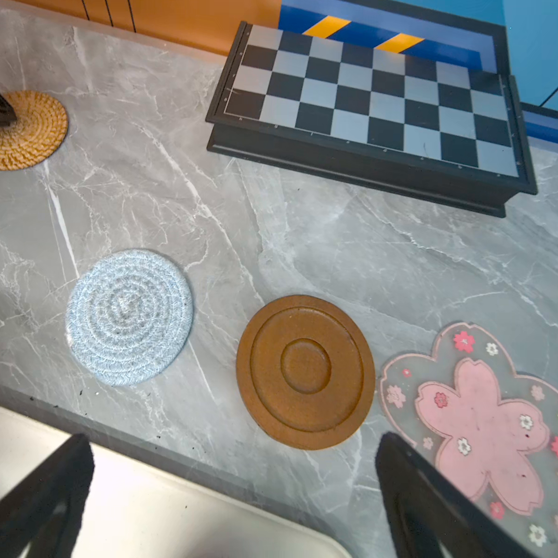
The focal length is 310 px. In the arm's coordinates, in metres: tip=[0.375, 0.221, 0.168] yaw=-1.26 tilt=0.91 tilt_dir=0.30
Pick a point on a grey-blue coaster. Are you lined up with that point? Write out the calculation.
Grey-blue coaster: pixel (129, 316)
Going straight down, the gripper lands at: (226, 437)
Gap right in the image ≈ -0.081 m
Gap up in the image ≈ 0.085 m
Image right, in the arm's axes = (cos(yaw), sin(yaw)) = (cos(-1.26), sin(-1.26)) = (0.306, -0.952)
Image up, in the arm's axes = (-sin(yaw), cos(yaw)) = (0.952, 0.306)
Move = gap right × image right + gap up × image up = -0.081 × (0.306, -0.952) + 0.085 × (0.952, 0.306) = (0.056, 0.103) m
Target = tip + move = (0.375, 0.221) + (0.056, 0.103) = (0.431, 0.324) m
Distance to move = √(0.056² + 0.103²) = 0.117 m
Lined up (within 0.02 m)? 0.117 ≥ 0.02, so no
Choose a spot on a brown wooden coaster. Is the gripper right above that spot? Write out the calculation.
Brown wooden coaster: pixel (305, 372)
Going straight down, the gripper lands at: (226, 437)
Gap right in the image ≈ 0.063 m
Gap up in the image ≈ 0.044 m
Image right, in the arm's axes = (cos(yaw), sin(yaw)) = (cos(-1.26), sin(-1.26)) = (0.306, -0.952)
Image up, in the arm's axes = (-sin(yaw), cos(yaw)) = (0.952, 0.306)
Move = gap right × image right + gap up × image up = 0.063 × (0.306, -0.952) + 0.044 × (0.952, 0.306) = (0.061, -0.047) m
Target = tip + move = (0.375, 0.221) + (0.061, -0.047) = (0.436, 0.174) m
Distance to move = √(0.061² + (-0.047)²) = 0.077 m
Lined up (within 0.02 m)? 0.077 ≥ 0.02, so no
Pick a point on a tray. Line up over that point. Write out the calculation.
Tray: pixel (135, 507)
Going straight down, the gripper lands at: (226, 437)
Gap right in the image ≈ -0.062 m
Gap up in the image ≈ -0.039 m
Image right, in the arm's axes = (cos(yaw), sin(yaw)) = (cos(-1.26), sin(-1.26)) = (0.306, -0.952)
Image up, in the arm's axes = (-sin(yaw), cos(yaw)) = (0.952, 0.306)
Move = gap right × image right + gap up × image up = -0.062 × (0.306, -0.952) + (-0.039) × (0.952, 0.306) = (-0.056, 0.047) m
Target = tip + move = (0.375, 0.221) + (-0.056, 0.047) = (0.319, 0.268) m
Distance to move = √((-0.056)² + 0.047²) = 0.073 m
Lined up before moving (within 0.02 m)? 0.073 ≥ 0.02, so no
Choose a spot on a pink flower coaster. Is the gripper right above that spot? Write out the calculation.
Pink flower coaster: pixel (483, 426)
Going straight down, the gripper lands at: (226, 437)
Gap right in the image ≈ 0.199 m
Gap up in the image ≈ 0.006 m
Image right, in the arm's axes = (cos(yaw), sin(yaw)) = (cos(-1.26), sin(-1.26)) = (0.306, -0.952)
Image up, in the arm's axes = (-sin(yaw), cos(yaw)) = (0.952, 0.306)
Move = gap right × image right + gap up × image up = 0.199 × (0.306, -0.952) + 0.006 × (0.952, 0.306) = (0.067, -0.188) m
Target = tip + move = (0.375, 0.221) + (0.067, -0.188) = (0.442, 0.033) m
Distance to move = √(0.067² + (-0.188)²) = 0.200 m
Lined up (within 0.02 m)? 0.200 ≥ 0.02, so no
